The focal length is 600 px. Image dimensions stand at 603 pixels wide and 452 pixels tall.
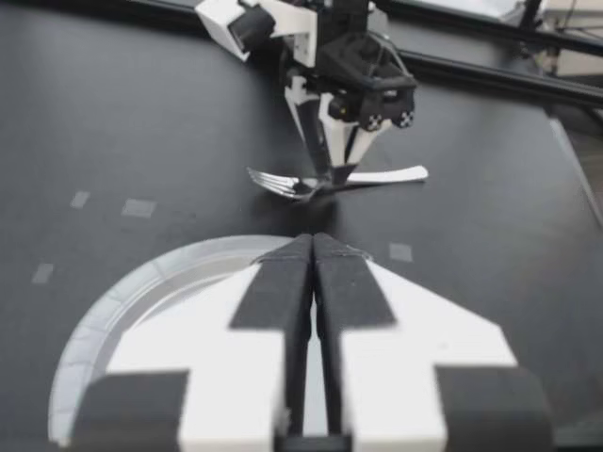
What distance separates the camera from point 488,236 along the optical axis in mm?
529

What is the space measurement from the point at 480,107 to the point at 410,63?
103mm

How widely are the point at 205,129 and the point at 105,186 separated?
11.9cm

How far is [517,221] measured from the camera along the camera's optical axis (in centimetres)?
55.2

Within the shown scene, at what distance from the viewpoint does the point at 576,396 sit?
420 millimetres

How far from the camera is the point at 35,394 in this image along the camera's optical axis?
0.352 meters

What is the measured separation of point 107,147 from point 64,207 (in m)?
0.082

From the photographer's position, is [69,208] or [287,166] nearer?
[69,208]

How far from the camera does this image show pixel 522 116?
69.6 centimetres

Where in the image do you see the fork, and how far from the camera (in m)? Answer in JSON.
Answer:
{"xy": [284, 182], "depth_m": 0.526}

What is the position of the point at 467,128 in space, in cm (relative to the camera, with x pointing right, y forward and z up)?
(16.0, 65.4, 10.3)

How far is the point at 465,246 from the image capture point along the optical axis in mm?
515

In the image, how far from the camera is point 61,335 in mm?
383

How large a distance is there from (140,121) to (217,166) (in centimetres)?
9.1

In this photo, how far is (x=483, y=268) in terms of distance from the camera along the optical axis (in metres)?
0.498

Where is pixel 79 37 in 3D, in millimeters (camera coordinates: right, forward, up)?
(-258, 644, 200)

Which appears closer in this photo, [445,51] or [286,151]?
[286,151]

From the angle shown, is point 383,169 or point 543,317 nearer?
point 543,317
